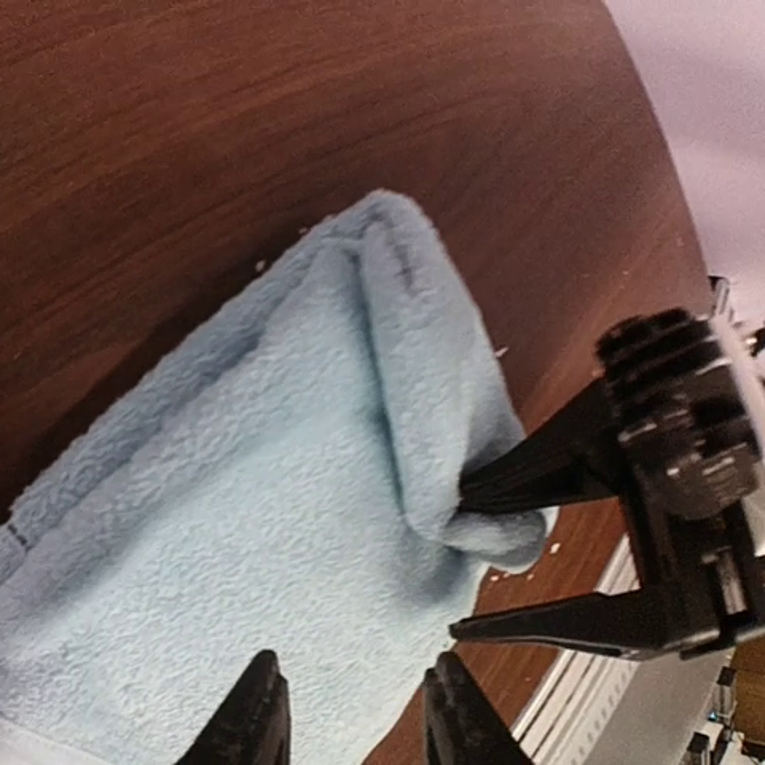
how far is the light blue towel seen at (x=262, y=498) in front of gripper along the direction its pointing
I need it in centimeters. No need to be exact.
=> 7
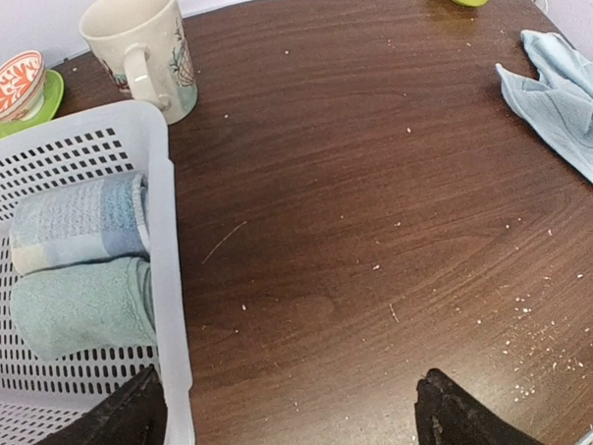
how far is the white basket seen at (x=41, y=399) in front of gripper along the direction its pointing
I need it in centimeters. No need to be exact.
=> 7
